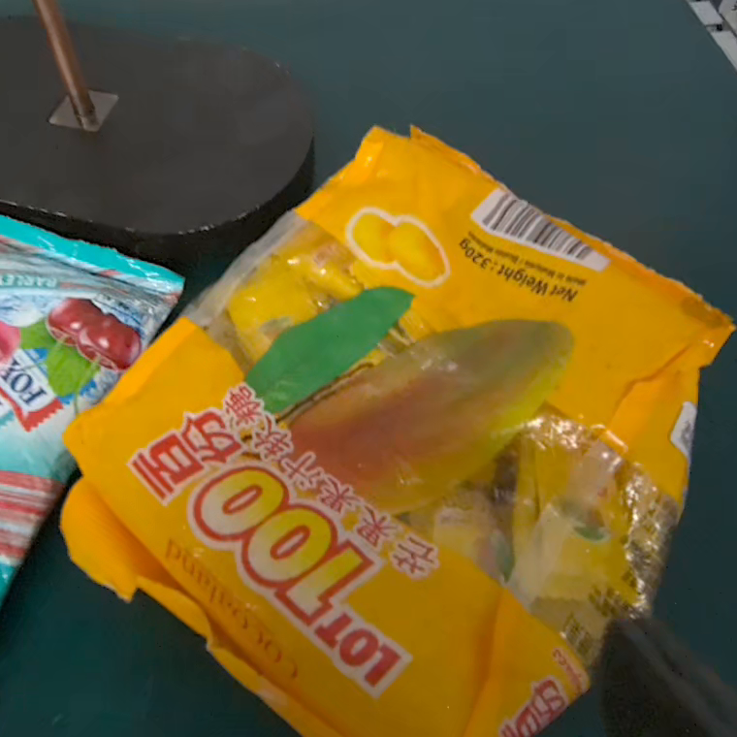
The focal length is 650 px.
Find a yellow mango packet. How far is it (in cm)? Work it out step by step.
Location: (388, 456)
Opposite edges: (233, 675), (587, 236)
Size in pixels = sqrt((587 - 233)^2 + (675 - 236)^2) = 564 px
Actual size ≈ 16.3 cm
Distance = focal length * actual size / size in pixels = 650 * 16.3 / 564 = 18.8 cm
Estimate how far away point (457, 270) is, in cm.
21.0
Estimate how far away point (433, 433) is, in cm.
18.1
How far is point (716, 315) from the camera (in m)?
0.199
